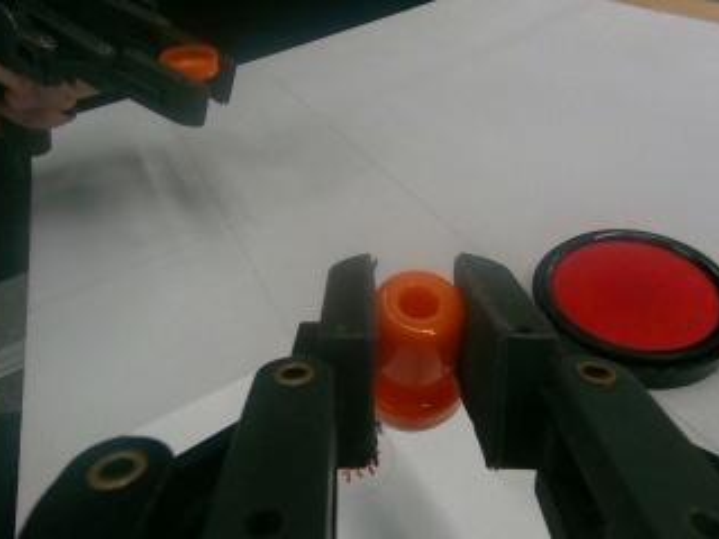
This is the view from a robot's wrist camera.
Between the point at (486, 149) and the orange stamp near (414, 342), the greater distance from the camera belongs to the point at (486, 149).
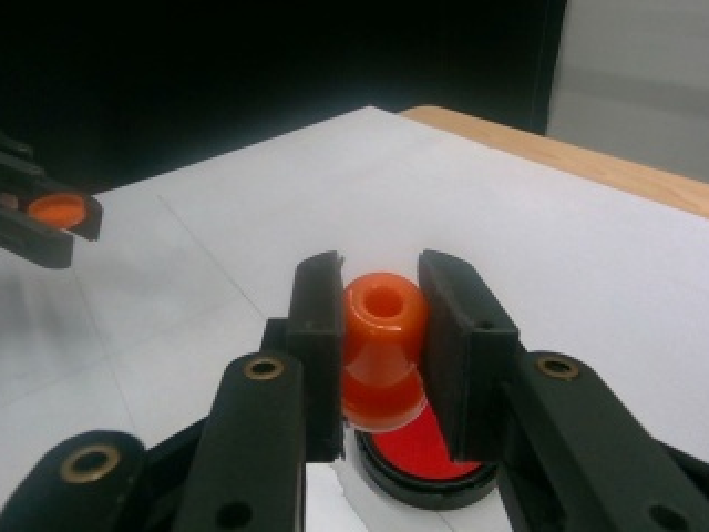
Between the orange plastic stamp near (382, 351) and the point at (138, 193), the greater distance from the camera belongs to the point at (138, 193).
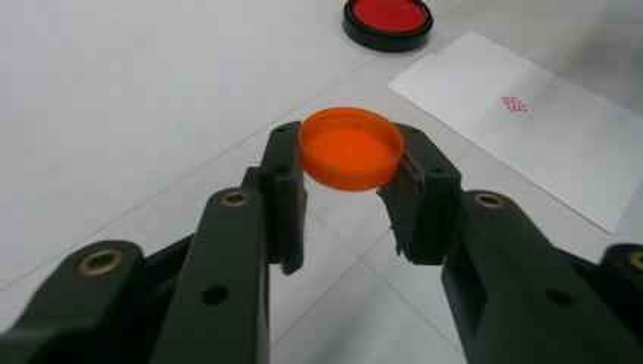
Between the point at (228, 213) and the point at (352, 205), the greater distance from the camera belongs to the point at (352, 205).
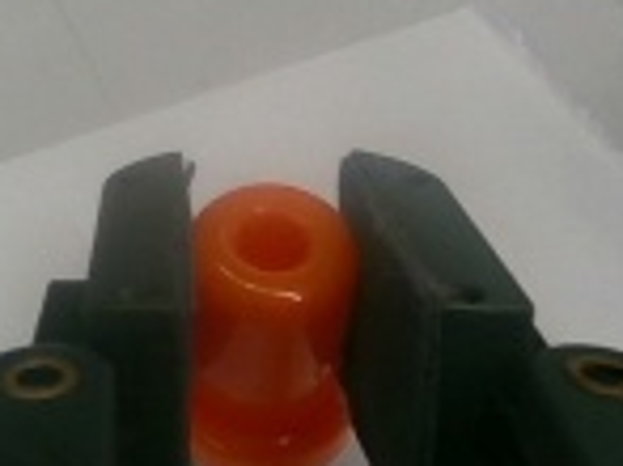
Between the point at (455, 463) and the point at (502, 108), the greater distance from the camera belongs to the point at (502, 108).
